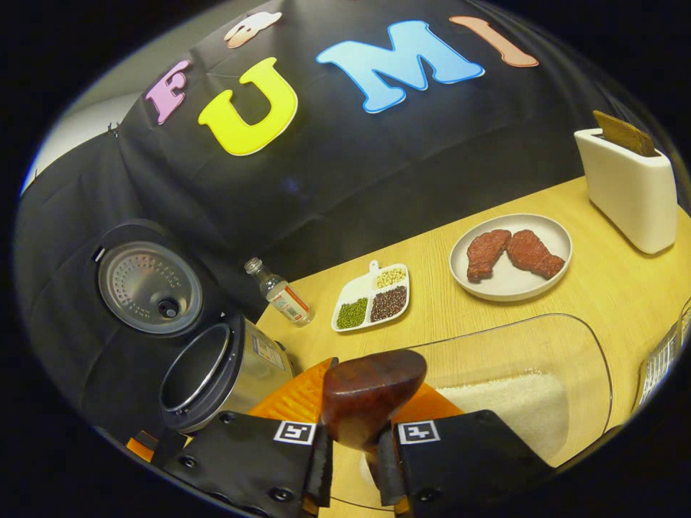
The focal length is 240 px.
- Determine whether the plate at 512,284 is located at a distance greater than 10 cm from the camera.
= Yes
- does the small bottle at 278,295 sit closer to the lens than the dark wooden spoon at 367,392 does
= No
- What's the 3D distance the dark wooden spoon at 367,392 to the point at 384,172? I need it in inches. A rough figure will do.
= 21
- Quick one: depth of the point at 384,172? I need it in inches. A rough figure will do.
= 20
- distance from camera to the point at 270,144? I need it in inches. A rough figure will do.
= 20
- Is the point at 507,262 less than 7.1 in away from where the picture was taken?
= No
